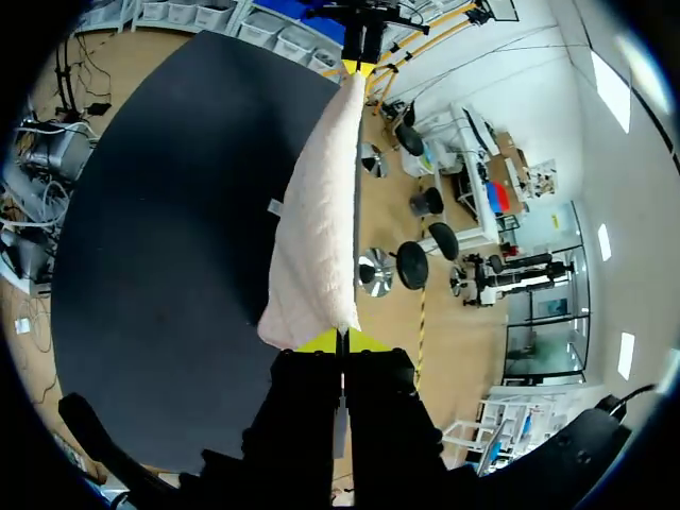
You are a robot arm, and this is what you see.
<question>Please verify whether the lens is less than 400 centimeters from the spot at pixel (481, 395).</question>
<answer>yes</answer>
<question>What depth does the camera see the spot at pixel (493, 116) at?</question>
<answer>The camera is 169 centimeters from the spot at pixel (493, 116).</answer>
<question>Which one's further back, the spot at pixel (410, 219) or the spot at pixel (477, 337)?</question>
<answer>It would be the spot at pixel (477, 337).</answer>
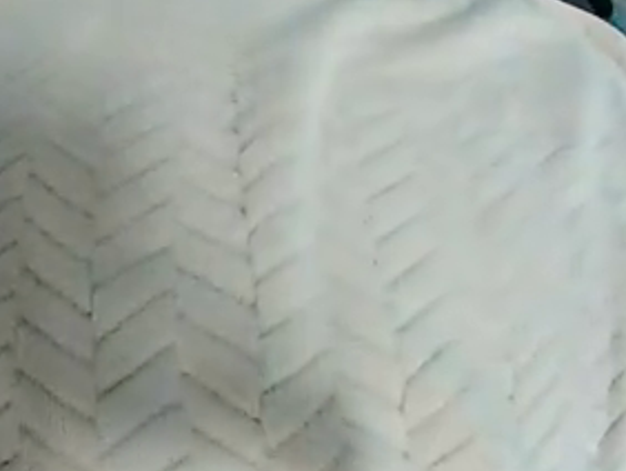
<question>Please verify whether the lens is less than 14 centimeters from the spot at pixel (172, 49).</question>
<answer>no</answer>
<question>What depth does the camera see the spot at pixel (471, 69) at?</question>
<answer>The camera is 24 centimeters from the spot at pixel (471, 69).</answer>
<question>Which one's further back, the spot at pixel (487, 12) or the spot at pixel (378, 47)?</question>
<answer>It would be the spot at pixel (487, 12).</answer>
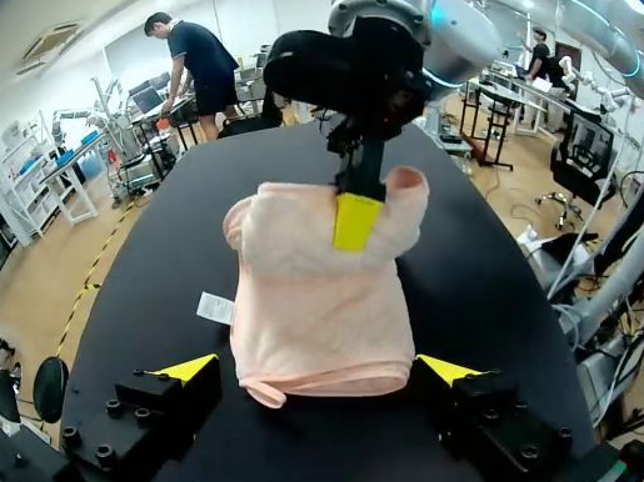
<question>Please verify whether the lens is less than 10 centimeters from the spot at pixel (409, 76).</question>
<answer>no</answer>
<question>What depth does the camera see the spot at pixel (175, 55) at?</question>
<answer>The camera is 129 centimeters from the spot at pixel (175, 55).</answer>
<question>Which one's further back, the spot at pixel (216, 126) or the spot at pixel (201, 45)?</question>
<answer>It would be the spot at pixel (216, 126).</answer>
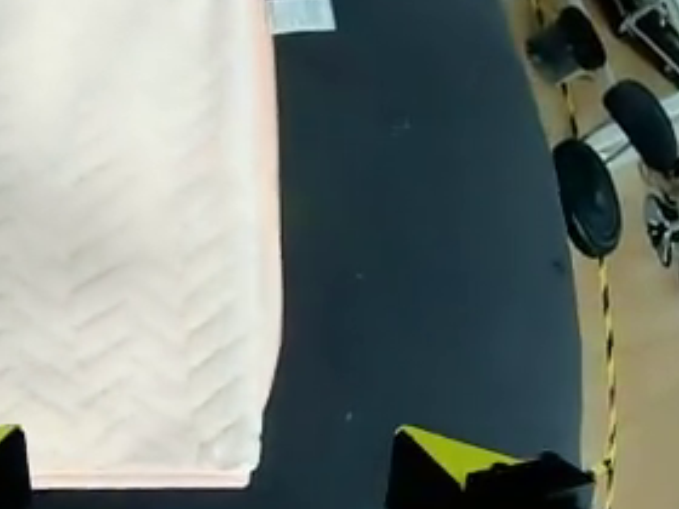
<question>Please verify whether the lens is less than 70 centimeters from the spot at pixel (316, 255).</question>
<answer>yes</answer>
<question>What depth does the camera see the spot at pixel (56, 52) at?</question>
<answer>The camera is 21 centimeters from the spot at pixel (56, 52).</answer>
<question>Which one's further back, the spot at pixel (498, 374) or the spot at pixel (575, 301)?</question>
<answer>It would be the spot at pixel (575, 301).</answer>
